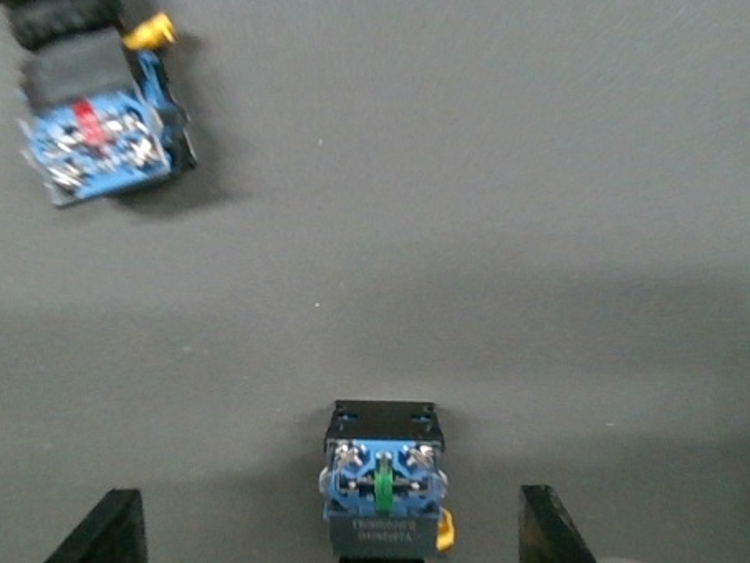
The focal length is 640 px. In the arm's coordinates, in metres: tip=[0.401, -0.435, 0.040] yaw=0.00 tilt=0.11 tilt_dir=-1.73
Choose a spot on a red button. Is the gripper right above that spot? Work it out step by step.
Red button: at (383, 553)
Where the gripper would land: (339, 491)
Offset right in the picture ≈ 0.012 m
Offset up in the picture ≈ -0.021 m
Picture right, in the arm's axes = (cos(yaw), sin(yaw)) = (cos(0.00), sin(0.00)) = (1.000, 0.000)
Picture up, in the arm's axes = (-sin(yaw), cos(yaw)) = (0.000, 1.000)
Move = offset right * picture right + offset up * picture up = 0.012 * (1.000, 0.000) + (-0.021) * (0.000, 1.000) = (0.012, -0.021) m
New position = tip + move = (0.401, -0.435) + (0.012, -0.021) = (0.413, -0.456) m
Distance to move = sqrt(0.012^2 + (-0.021)^2) = 0.024 m
Lined up (within 0.02 m)? 0.024 >= 0.02, so no
